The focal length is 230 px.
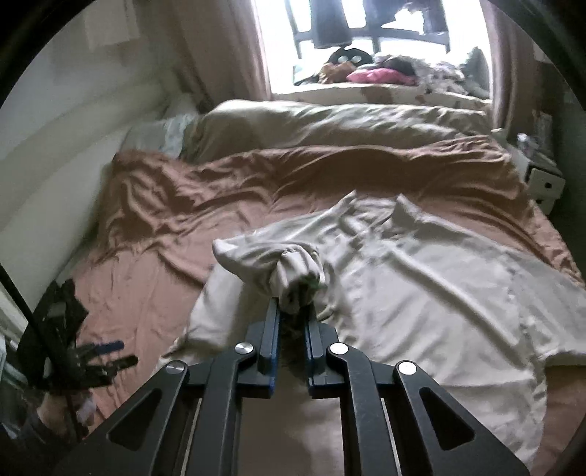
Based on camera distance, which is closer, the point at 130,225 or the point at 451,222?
the point at 451,222

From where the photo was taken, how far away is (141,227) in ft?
2.246

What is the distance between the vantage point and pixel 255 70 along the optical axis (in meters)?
1.041

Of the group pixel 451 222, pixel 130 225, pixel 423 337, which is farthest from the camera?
pixel 130 225

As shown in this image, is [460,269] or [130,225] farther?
[130,225]

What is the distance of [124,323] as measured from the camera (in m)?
0.442

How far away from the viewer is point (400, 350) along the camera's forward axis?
28.5 centimetres

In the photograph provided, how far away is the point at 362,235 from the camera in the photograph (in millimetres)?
448

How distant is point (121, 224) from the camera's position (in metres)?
0.698

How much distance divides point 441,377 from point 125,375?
1.903 ft

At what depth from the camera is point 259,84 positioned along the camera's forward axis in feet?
3.643

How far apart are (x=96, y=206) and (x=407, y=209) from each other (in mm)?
1224

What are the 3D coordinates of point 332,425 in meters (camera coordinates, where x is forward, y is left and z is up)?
(0.247, -0.059, -0.253)

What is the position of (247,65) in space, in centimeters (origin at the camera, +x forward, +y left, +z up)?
(102.4, 25.7, 107.4)

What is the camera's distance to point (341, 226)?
1.581 ft

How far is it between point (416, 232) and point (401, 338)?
23.4 cm

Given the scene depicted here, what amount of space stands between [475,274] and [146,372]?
0.673 m
